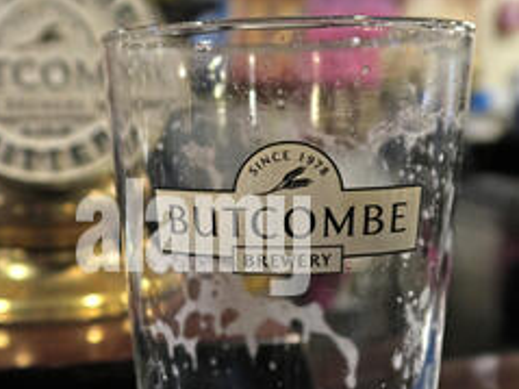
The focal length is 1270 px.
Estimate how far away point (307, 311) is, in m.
0.313
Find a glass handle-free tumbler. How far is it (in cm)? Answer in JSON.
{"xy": [289, 318], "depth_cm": 31.5}
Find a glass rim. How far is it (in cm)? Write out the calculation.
Pixel: (294, 24)
Endpoints: (103, 38), (472, 24)
Apparent span = √((472 - 103)² + (38 - 24)²) = 369 px
Physical span ≈ 8.4 cm
Distance = focal length × physical span / apparent span = 1270 × 8.4 / 369 = 28.9 cm
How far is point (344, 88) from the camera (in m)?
0.294
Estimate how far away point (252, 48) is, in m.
0.290
